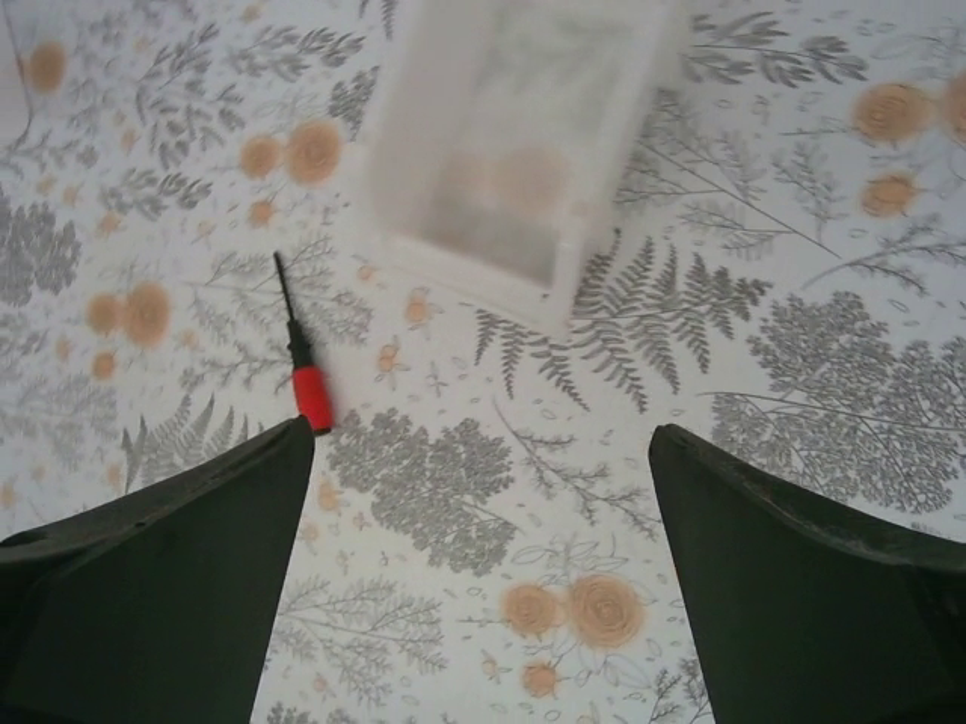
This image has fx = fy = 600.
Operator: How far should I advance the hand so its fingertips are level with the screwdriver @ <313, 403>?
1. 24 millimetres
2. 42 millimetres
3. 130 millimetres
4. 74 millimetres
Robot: 3
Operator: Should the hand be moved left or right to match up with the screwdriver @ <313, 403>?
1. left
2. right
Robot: 1
